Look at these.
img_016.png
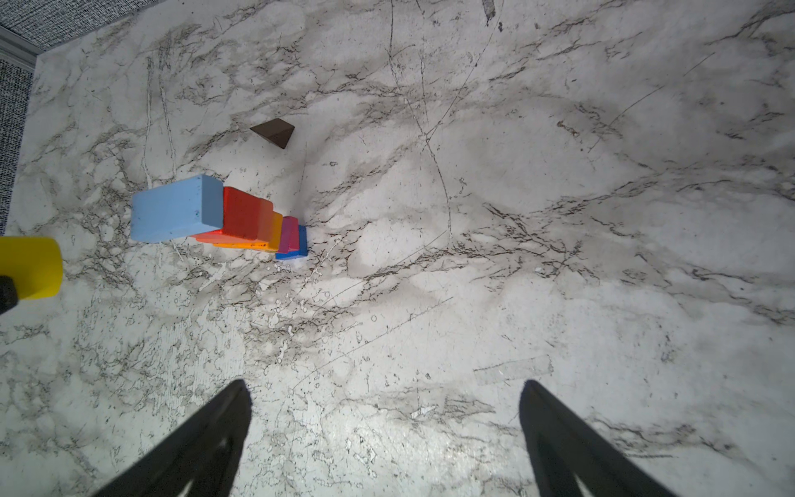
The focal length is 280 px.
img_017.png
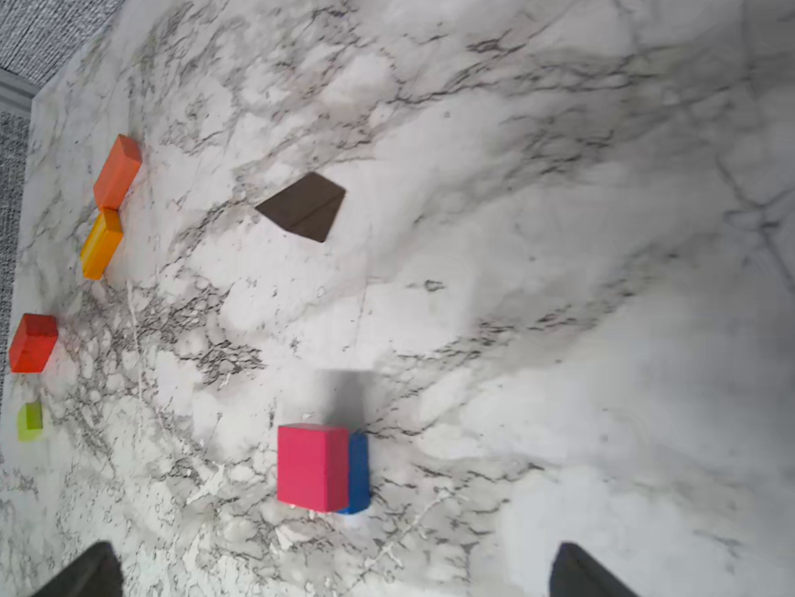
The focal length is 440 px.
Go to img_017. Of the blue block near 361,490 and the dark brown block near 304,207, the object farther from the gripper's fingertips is the dark brown block.
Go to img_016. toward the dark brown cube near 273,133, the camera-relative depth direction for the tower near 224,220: farther
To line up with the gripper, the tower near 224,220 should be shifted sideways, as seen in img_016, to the right.
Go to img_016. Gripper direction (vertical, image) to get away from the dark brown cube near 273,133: down.
